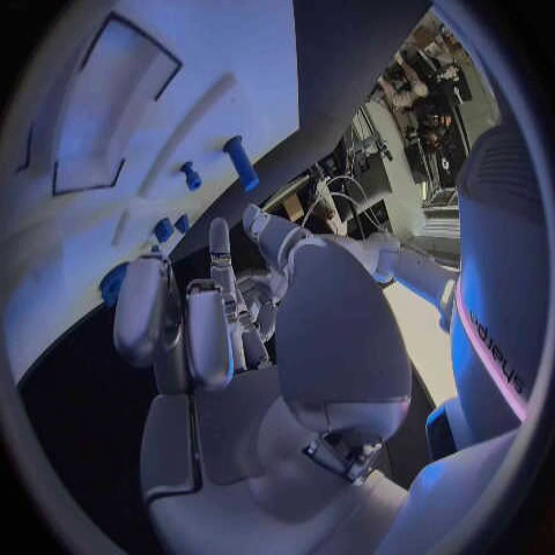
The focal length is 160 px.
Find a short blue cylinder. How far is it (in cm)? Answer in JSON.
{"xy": [234, 147], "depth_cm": 12.7}
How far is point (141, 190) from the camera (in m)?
0.098
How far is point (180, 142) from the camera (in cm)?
8.8
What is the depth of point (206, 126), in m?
0.092
